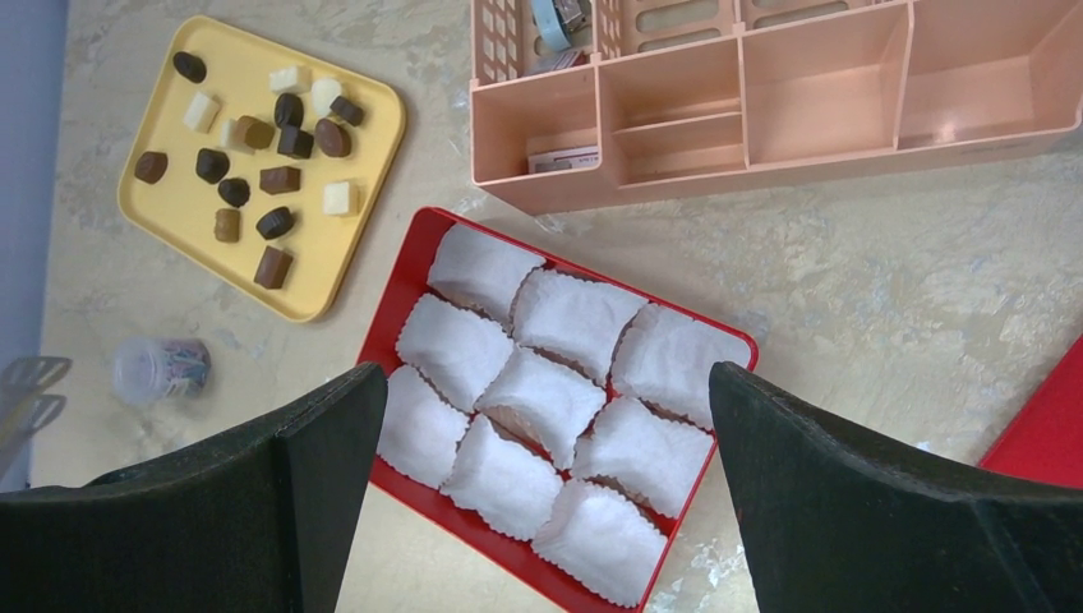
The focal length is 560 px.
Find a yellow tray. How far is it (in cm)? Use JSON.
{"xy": [170, 207], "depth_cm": 56.0}
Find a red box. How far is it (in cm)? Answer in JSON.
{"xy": [508, 552], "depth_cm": 37.9}
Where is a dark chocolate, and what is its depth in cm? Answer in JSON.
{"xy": [152, 162], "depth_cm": 55.7}
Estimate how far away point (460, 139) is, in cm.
45.4
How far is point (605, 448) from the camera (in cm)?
38.5
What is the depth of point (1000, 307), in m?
0.322
